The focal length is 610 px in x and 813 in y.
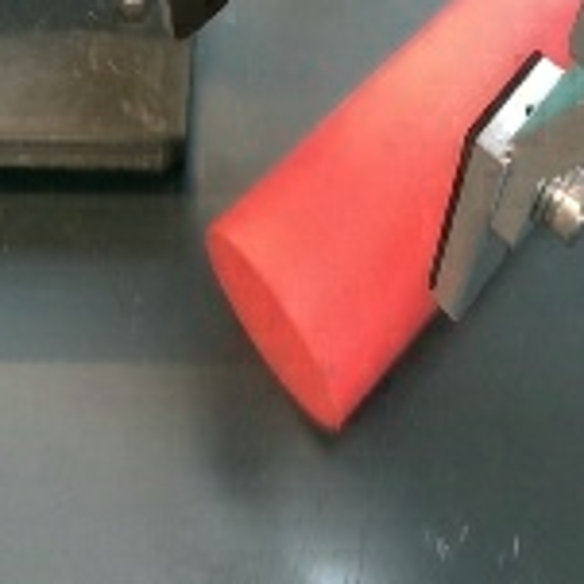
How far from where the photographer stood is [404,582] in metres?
0.157

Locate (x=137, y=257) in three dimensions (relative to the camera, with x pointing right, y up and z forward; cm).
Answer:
(-4.8, 0.8, 18.6)

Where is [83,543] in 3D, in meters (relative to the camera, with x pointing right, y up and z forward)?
(-0.053, -0.048, 0.156)

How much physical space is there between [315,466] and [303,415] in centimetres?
1.1

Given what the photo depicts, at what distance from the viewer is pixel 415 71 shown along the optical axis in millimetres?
172

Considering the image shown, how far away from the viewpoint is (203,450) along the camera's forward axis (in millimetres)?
166

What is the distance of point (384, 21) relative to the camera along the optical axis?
8.92 inches

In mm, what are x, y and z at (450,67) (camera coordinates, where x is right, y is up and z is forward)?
(46, 48, 171)

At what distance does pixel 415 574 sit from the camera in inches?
6.22

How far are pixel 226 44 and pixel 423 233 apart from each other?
10.3 cm

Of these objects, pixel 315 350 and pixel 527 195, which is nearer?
pixel 527 195

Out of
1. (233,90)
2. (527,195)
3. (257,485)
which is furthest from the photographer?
(233,90)

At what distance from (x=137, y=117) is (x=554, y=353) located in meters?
0.142

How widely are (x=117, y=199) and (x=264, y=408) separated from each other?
71 millimetres

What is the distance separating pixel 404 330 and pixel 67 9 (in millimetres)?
149

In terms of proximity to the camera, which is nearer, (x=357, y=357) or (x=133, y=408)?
(x=357, y=357)

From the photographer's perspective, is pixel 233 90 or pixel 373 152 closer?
pixel 373 152

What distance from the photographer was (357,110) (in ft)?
0.554

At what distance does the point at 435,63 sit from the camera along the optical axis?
0.172 metres

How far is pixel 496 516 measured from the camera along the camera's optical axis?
16.4cm

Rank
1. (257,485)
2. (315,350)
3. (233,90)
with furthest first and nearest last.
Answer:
(233,90) > (257,485) > (315,350)

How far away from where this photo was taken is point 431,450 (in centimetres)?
16.9

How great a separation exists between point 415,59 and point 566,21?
4.9 centimetres
